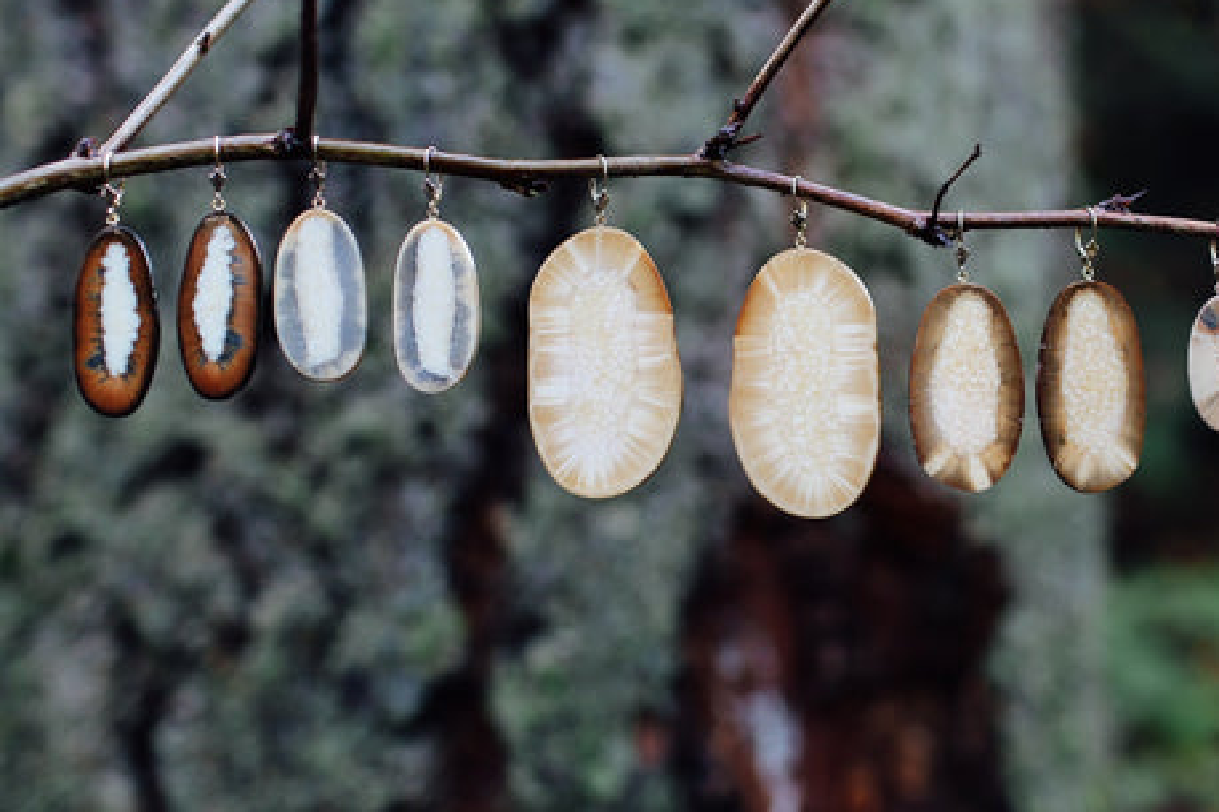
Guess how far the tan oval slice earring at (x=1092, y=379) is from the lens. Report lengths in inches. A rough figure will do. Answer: 12 in or so.
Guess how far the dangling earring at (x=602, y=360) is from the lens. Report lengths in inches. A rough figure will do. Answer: 12 in or so.
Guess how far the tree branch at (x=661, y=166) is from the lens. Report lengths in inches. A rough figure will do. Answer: 11 in or so.
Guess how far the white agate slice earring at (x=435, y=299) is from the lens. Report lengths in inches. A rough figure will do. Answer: 12 in or so.
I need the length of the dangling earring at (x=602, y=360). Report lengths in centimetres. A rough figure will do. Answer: 6 cm, roughly.
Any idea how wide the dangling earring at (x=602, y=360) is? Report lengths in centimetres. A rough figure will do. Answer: About 3 cm across.
